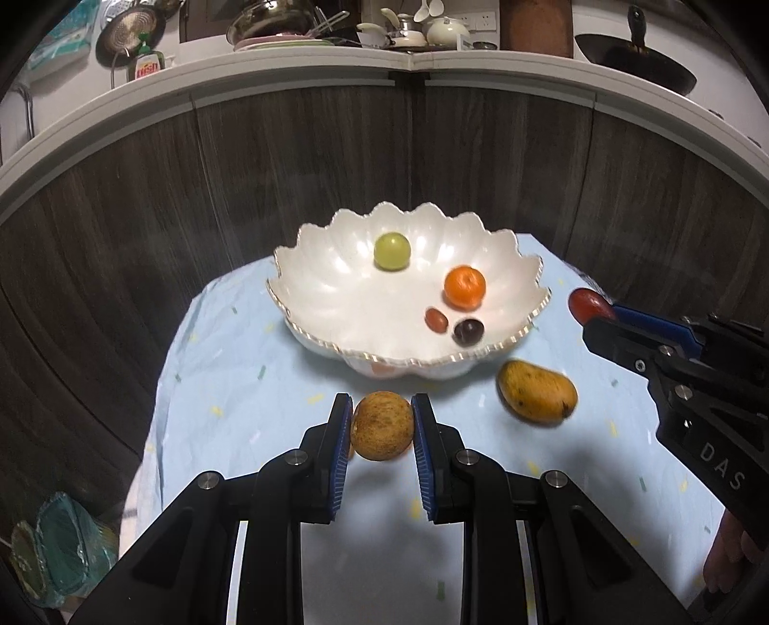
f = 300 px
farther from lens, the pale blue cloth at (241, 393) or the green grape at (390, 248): green grape
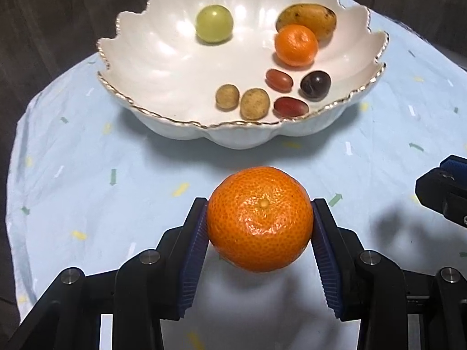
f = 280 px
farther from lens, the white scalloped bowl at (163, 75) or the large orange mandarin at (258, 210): white scalloped bowl
